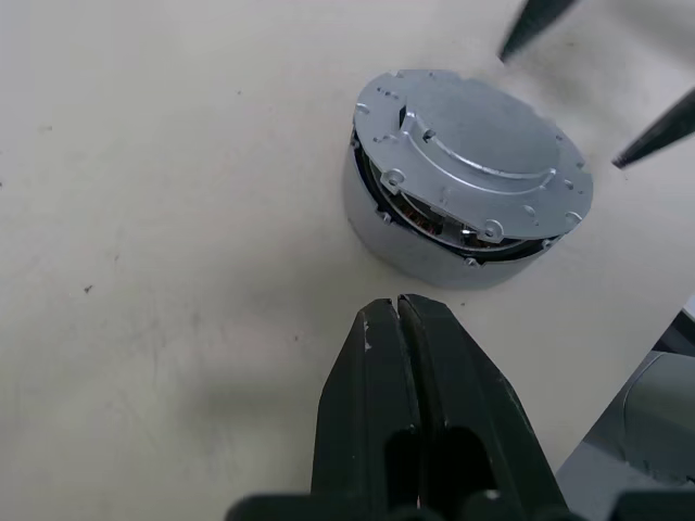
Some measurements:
If this photo were rotated a quarter turn clockwise, which part would the lid end up in, top or bottom? Answer: bottom
If you rotated this photo by 180 degrees, would the lid be the lower of the two, compared with the motor housing? Answer: yes
Which way does the lid travel if it's shoved outward, away from the photo's middle, right or left? Answer: right
